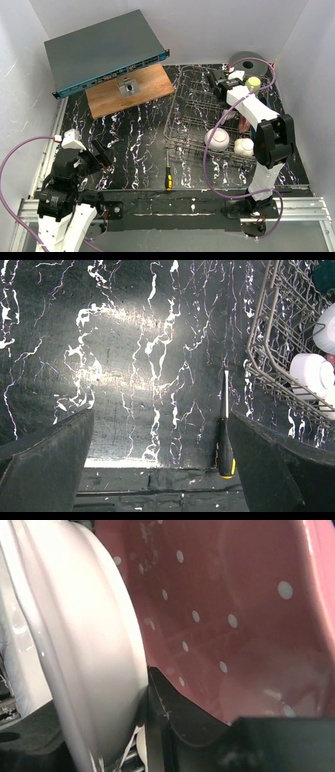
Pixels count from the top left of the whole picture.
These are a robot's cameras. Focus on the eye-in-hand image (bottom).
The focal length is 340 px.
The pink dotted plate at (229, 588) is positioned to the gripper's right.
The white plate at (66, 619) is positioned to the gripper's left.
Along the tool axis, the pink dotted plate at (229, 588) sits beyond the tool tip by 1.8 centimeters.
